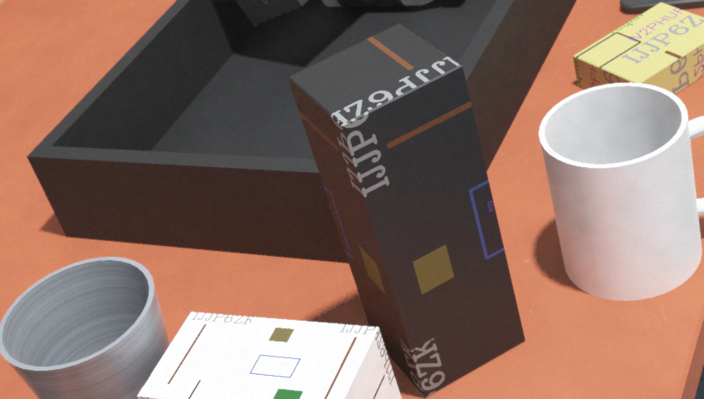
> How far back from the lens is the box at (412, 203)? Answer in a sentence.
That's 62.4cm.
> is the surface at (512, 99) further away than 200cm from cam
Answer yes or no.
No
> Could you check which is nearer to the camera, the surface at (633, 68) or the surface at (200, 7)? Answer in a sentence.
The surface at (633, 68) is closer.
> Which one is more in the foreground, the surface at (444, 2) or the surface at (626, 253)? Answer in a sentence.
The surface at (626, 253) is in front.
> What's the depth to the surface at (327, 249)? Tell me briefly.
Looks like 80.5cm.
> Find the real distance, not the image one, between the surface at (626, 253) and the box at (412, 203). Tell me briefly.
About 14.5cm, straight-line.
